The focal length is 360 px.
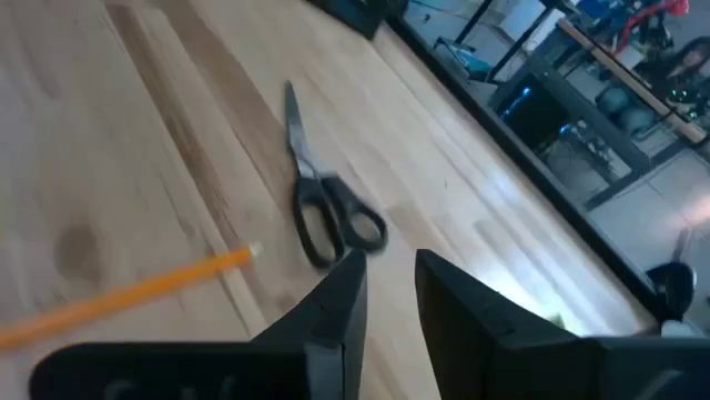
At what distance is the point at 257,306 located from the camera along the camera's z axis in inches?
7.71

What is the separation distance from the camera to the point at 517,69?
2918mm

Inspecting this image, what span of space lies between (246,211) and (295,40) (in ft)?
0.82

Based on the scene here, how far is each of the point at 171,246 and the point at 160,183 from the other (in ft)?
0.14

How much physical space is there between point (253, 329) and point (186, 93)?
182mm

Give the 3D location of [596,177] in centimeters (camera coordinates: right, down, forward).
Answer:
(177.6, -17.3, 272.8)

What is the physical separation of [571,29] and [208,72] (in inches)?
118.44

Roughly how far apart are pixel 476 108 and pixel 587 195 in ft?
8.92

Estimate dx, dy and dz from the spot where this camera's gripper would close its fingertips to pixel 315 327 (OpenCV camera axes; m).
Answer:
(-0.019, 0.003, -0.048)

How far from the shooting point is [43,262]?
15.9 cm

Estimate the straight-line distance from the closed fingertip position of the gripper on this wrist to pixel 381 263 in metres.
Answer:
0.15

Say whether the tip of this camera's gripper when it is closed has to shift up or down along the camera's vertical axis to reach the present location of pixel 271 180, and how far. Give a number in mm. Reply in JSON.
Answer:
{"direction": "up", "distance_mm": 32}

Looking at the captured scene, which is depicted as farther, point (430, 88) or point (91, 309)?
point (430, 88)

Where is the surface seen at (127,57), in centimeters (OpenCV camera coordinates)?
(-17.2, -10.4, 25.9)

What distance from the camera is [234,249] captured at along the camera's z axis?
8.24 inches

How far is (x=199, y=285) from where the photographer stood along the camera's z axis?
0.19 meters

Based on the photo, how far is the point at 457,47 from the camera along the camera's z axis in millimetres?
3177

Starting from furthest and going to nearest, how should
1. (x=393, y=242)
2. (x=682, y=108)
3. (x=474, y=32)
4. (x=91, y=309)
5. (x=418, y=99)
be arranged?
(x=474, y=32) → (x=682, y=108) → (x=418, y=99) → (x=393, y=242) → (x=91, y=309)

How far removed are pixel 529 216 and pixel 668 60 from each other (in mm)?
3061

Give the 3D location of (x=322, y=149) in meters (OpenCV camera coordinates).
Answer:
(-0.035, -0.043, 0.306)

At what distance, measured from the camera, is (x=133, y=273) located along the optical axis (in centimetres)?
17.4

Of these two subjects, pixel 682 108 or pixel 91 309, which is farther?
pixel 682 108

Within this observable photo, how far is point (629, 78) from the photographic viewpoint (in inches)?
94.61

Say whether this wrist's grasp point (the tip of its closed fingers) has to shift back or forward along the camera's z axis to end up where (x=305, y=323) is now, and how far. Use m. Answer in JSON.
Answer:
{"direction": "back", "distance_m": 0.047}

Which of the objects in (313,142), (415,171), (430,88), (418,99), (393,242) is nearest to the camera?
(393,242)

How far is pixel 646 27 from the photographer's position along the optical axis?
8.444 feet

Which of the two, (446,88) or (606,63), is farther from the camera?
(606,63)
